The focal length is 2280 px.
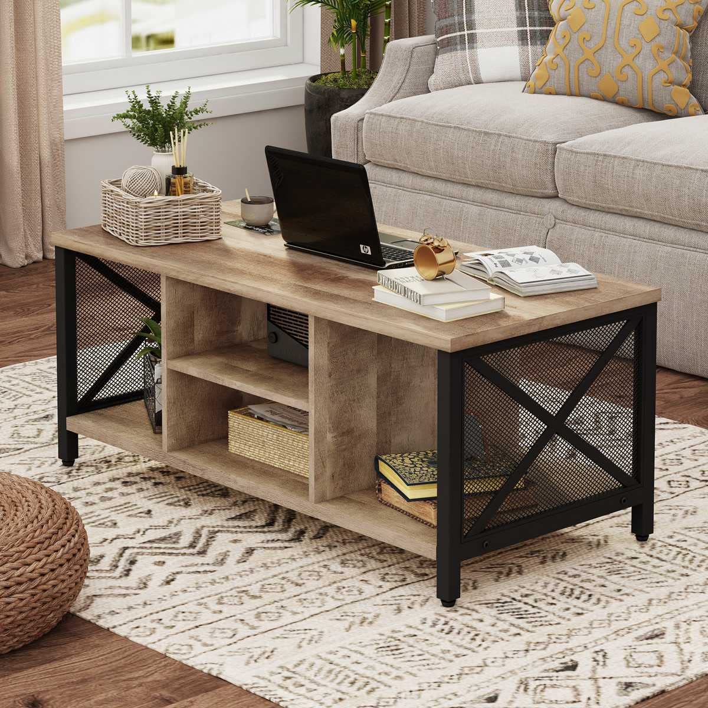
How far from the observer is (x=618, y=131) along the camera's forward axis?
5656mm

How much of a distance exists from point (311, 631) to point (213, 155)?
484 cm

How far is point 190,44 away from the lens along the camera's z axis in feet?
27.4

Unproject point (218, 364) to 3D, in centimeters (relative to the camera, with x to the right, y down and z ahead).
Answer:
(-25, 2, 413)

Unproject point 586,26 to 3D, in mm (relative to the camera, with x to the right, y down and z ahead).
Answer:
(629, -888, 6180)

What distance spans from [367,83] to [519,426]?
4354mm

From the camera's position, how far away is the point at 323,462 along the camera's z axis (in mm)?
3787

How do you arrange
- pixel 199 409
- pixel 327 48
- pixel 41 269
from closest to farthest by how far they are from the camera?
pixel 199 409, pixel 41 269, pixel 327 48

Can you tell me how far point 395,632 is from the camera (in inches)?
134

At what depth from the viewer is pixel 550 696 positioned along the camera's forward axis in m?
3.07

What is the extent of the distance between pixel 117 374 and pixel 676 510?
1.23 meters

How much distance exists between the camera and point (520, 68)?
6701 millimetres

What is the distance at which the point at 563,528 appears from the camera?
3797mm

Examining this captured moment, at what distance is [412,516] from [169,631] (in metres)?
0.51

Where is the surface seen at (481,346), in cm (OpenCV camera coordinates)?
(19, -1, 342)

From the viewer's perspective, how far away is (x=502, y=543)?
141 inches

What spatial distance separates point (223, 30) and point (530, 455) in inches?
202

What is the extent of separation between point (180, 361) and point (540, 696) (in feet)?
4.29

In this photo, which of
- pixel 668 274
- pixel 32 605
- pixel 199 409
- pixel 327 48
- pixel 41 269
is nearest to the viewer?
pixel 32 605

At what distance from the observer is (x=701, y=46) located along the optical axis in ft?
20.3

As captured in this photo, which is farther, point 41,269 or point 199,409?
point 41,269

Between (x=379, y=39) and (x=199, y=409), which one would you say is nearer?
(x=199, y=409)

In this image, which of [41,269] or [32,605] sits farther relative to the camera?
[41,269]
